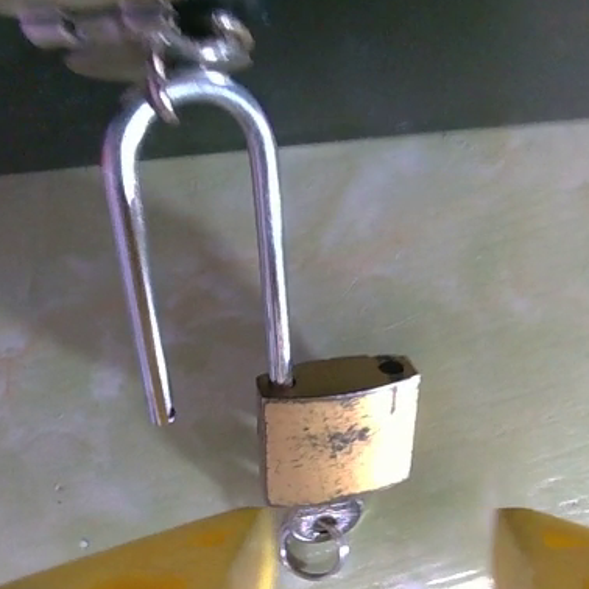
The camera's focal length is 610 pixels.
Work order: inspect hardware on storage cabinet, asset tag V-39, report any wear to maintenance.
Input: check: width of the padlock @ 338,432 < 0.052 m?
Output: yes
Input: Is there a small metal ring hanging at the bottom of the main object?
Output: Yes, there is.
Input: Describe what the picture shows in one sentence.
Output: An open brass padlock with a long silver shackle hangs from a metal fitting against a pale greenish surface, with a key and ring at its base and yellow gripper fingers at the bottom edge.
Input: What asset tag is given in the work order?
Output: V-39
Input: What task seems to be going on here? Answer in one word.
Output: Unlocking
Input: Is it the key @ 318,521 or the padlock @ 338,432 that's farther from the camera?
Output: the key
